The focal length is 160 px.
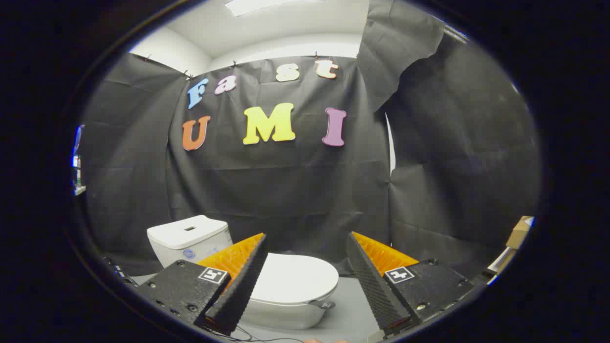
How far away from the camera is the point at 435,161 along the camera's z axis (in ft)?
1.638

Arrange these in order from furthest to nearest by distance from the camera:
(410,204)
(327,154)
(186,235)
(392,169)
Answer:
(327,154)
(392,169)
(410,204)
(186,235)

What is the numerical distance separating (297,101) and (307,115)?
0.152 metres

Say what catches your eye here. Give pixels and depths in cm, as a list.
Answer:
- black cloth wall (285,191): 106.8 cm

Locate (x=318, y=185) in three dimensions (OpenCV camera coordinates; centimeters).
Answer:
(9.1, 10.5, 105.1)

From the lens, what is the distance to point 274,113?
1065mm

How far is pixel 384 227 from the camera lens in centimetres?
86.1

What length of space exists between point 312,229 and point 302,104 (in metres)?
1.020

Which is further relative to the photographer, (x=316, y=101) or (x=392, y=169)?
(x=316, y=101)

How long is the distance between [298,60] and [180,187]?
66.85 inches

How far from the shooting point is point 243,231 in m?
1.096

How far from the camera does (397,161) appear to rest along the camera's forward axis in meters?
0.794

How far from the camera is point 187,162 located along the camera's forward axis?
114.0cm

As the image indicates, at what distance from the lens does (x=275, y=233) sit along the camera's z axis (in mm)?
1072

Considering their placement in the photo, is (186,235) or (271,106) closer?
(186,235)

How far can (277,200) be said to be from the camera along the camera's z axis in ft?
3.524

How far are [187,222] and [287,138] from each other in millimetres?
852

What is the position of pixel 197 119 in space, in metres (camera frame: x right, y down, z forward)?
(-0.984, -0.546, 1.115)
